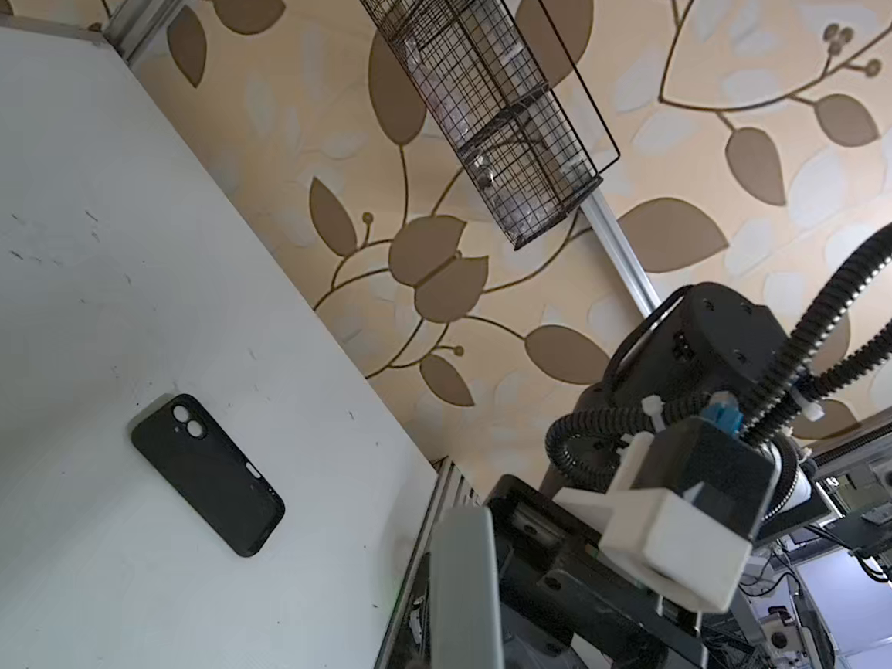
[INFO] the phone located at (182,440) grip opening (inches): 2.8
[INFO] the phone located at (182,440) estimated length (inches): 5.9
